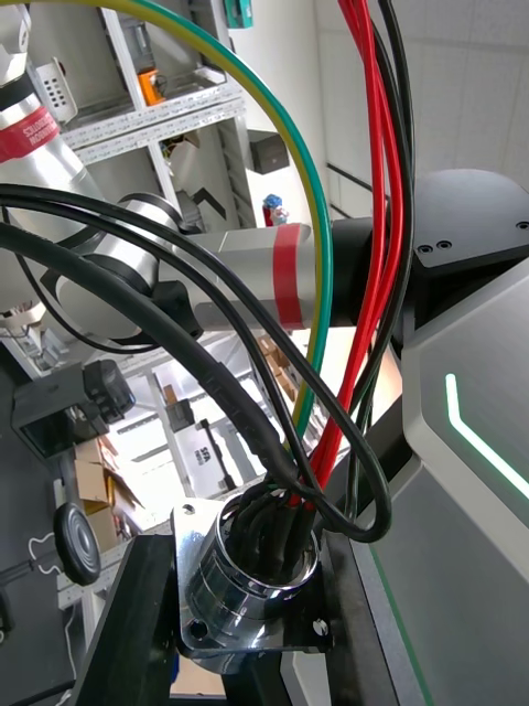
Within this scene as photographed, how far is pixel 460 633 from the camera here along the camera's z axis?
0.463 feet

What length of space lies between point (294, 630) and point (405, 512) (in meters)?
0.10

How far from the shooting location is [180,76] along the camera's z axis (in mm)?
2441

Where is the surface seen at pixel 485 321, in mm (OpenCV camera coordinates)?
(96, -13, 183)

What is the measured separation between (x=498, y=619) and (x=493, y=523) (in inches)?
1.15

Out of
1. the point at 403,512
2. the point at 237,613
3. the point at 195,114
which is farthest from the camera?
the point at 195,114

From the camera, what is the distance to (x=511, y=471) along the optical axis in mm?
143

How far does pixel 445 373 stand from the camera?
18.0 cm

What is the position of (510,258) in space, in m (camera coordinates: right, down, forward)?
(0.147, -0.055, 0.252)

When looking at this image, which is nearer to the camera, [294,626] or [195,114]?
[294,626]

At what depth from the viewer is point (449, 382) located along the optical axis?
0.581 ft

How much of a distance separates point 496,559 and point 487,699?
40 mm

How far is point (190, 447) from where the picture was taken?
3.21m

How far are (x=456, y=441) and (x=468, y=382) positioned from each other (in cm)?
2.7

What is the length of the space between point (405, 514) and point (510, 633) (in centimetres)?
4.8

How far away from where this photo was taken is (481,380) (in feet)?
0.56

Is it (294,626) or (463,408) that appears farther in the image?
(463,408)

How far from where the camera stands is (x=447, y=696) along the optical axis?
135 mm

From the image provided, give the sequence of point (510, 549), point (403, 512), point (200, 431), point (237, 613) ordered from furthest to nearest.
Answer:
1. point (200, 431)
2. point (403, 512)
3. point (510, 549)
4. point (237, 613)

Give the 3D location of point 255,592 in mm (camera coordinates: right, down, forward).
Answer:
(-1, 48, 86)

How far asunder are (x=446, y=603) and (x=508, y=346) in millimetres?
98

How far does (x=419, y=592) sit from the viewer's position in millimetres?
154

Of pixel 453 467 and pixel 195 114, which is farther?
pixel 195 114
